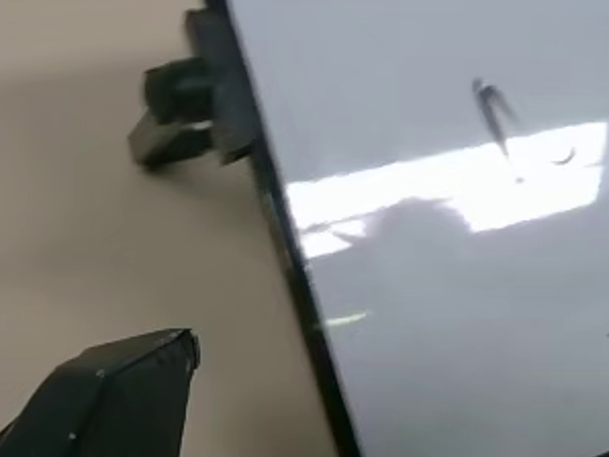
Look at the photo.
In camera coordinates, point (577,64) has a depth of 18.5 centimeters.
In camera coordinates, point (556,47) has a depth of 18.5 centimeters.
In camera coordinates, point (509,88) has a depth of 18.1 centimeters.
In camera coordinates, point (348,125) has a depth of 17.3 centimeters.
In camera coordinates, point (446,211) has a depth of 17.2 centimeters.
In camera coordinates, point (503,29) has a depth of 18.4 centimeters.
